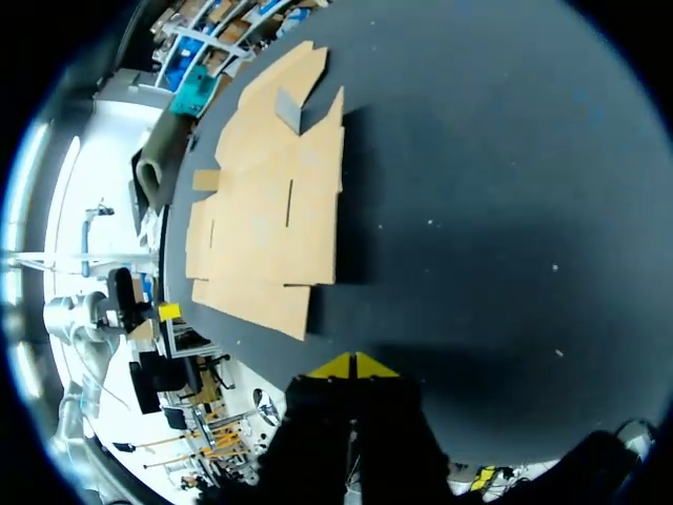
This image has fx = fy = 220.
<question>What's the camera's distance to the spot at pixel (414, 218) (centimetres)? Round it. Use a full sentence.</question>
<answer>Relative to the camera, the spot at pixel (414, 218) sits at a depth of 12cm.</answer>
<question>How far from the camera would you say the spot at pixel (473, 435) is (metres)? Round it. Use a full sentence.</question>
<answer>The distance from the camera to the spot at pixel (473, 435) is 0.09m.</answer>
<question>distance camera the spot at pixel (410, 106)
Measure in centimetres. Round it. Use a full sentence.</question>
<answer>The spot at pixel (410, 106) is at a depth of 12cm.</answer>
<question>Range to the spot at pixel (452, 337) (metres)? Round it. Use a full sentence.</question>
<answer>The z-distance from the camera to the spot at pixel (452, 337) is 0.10m.</answer>
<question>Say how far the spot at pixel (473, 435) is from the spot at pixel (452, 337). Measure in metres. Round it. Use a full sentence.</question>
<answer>A string stretched from the spot at pixel (473, 435) to the spot at pixel (452, 337) would measure 0.07m.</answer>
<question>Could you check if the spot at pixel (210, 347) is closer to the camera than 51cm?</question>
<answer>No.</answer>
